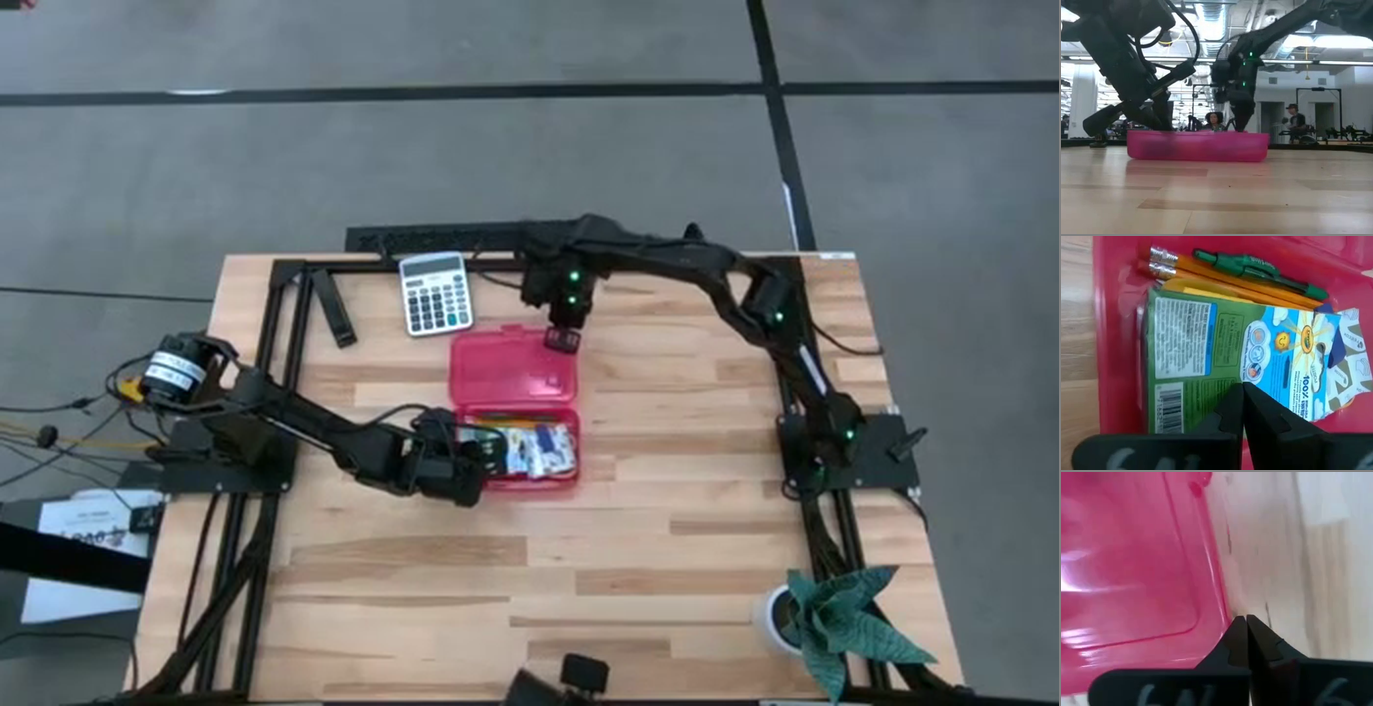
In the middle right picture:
the green pen at (1258, 269) distance to camera: 14.6 cm
3D dist the point at (1288, 368) to the point at (1319, 324): 4.3 cm
depth of the point at (1212, 414): 7.0 cm
the point at (1157, 364) depth (from camera): 9.0 cm
the point at (1154, 400) vs the point at (1342, 381) farther: the point at (1342, 381)
